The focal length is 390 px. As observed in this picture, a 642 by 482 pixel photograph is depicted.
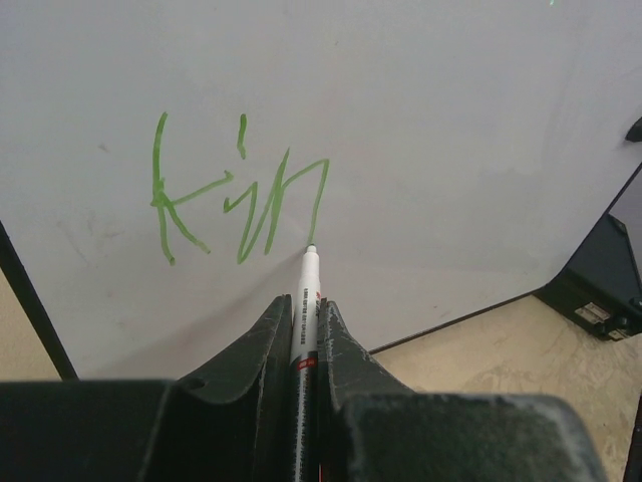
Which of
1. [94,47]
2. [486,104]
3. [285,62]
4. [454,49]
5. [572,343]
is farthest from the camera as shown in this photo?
[572,343]

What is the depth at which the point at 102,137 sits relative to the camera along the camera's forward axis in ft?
0.38

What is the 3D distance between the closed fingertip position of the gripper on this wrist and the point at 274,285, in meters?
0.05

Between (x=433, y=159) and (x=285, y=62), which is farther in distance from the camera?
(x=433, y=159)

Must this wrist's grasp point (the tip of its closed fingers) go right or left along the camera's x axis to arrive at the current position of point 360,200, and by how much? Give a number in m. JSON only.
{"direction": "right", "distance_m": 0.023}

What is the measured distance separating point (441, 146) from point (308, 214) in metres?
0.07

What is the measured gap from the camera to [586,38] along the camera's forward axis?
7.26 inches

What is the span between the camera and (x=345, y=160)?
16.3 cm

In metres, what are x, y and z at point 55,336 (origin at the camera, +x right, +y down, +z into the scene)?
(-0.107, 0.036, 0.152)

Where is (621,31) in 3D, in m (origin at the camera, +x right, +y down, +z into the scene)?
(0.147, -0.107, 0.194)

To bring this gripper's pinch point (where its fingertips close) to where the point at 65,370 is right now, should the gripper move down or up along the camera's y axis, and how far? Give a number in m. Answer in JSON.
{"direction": "down", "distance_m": 0.029}

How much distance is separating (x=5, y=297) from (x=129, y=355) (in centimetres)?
14.0

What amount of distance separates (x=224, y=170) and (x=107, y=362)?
4.09 inches

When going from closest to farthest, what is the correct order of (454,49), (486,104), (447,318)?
(454,49) < (486,104) < (447,318)

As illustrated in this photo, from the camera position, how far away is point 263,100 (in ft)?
0.43

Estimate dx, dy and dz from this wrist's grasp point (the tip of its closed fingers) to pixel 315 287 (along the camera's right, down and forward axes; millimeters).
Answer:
(4, -8, -3)

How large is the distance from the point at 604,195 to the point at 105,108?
35.4 cm

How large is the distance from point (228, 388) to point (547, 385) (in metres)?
0.45

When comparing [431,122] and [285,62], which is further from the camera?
[431,122]

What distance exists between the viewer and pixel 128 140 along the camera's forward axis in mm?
121

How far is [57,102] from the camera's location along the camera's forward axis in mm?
106

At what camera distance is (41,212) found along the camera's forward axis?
0.400 ft

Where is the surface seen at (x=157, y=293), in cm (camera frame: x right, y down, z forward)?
(-7.1, 2.1, 16.2)

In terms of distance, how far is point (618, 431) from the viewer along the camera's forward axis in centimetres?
42.7

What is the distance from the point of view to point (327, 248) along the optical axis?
0.633 feet

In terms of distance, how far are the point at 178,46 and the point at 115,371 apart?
0.473ft

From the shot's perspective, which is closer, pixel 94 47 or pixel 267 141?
pixel 94 47
